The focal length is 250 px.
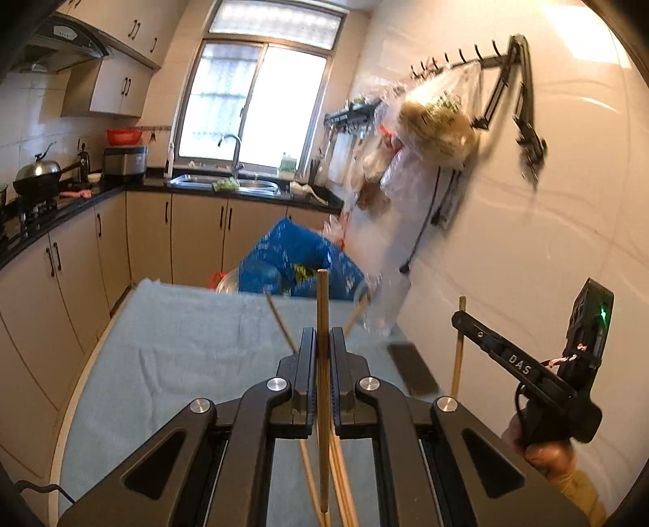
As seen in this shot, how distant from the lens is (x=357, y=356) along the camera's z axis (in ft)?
0.319

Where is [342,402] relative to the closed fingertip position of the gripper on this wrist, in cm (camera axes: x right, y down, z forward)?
(0.7, 0.9, -5.7)

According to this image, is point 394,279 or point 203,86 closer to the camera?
point 394,279

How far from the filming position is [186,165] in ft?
5.505

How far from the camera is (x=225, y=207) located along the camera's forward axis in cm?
138.5

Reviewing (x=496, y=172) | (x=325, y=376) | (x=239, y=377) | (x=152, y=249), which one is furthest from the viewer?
(x=152, y=249)

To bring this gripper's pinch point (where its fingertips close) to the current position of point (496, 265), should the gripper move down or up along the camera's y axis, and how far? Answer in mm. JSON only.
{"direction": "up", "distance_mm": 46}

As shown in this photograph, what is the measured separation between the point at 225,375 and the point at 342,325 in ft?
1.066

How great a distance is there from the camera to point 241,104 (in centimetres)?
163.5

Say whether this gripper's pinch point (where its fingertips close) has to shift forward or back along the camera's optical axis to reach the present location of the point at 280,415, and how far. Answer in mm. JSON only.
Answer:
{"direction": "back", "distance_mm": 62}

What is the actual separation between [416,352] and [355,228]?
88.0cm

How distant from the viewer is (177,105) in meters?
1.389

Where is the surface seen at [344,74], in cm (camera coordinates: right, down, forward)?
(17.7, -162.2, 158.8)

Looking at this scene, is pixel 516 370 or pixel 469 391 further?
pixel 469 391

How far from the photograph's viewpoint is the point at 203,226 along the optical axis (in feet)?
4.599

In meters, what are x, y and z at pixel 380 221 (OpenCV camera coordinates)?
(0.254, -0.216, 1.076)

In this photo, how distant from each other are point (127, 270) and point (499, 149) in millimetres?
2074

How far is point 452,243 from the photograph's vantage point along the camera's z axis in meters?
0.647

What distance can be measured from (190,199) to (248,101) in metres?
1.000

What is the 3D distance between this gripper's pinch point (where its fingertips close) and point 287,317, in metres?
0.476

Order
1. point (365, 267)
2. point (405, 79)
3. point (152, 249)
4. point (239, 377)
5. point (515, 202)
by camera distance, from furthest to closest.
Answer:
point (152, 249) → point (365, 267) → point (405, 79) → point (515, 202) → point (239, 377)

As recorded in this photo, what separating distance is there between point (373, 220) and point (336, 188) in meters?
0.679

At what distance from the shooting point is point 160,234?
134.8 cm

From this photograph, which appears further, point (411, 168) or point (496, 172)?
point (411, 168)

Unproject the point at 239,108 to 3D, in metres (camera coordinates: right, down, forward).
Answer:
(-0.688, -1.332, 1.644)

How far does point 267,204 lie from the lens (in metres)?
1.440

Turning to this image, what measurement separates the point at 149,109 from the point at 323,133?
58.42 inches
